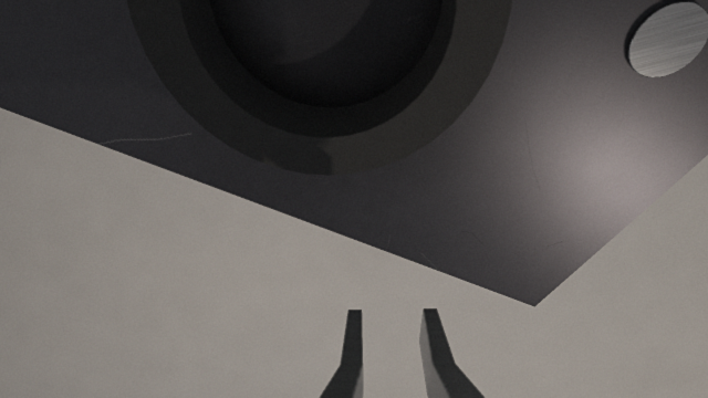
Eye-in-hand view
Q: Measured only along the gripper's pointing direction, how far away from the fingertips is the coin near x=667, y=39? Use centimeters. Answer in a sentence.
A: Ignoring sideways offset, the coin near x=667, y=39 is ahead of the fingertips along the tool axis by 6.1 centimeters.
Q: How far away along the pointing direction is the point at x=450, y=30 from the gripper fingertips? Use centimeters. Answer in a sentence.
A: Along the tool axis, the point at x=450, y=30 sits beyond the tool tip by 4.4 centimeters.
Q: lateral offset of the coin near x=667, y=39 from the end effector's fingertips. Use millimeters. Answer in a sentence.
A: Compared with the fingertips, the coin near x=667, y=39 sits off to the side by 92 millimeters right.
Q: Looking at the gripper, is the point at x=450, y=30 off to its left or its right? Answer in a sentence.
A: With respect to the fingers, the point at x=450, y=30 is located on the right.
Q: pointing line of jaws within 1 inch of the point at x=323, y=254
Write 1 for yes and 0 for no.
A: 0
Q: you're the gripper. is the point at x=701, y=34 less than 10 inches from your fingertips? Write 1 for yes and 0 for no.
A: 1
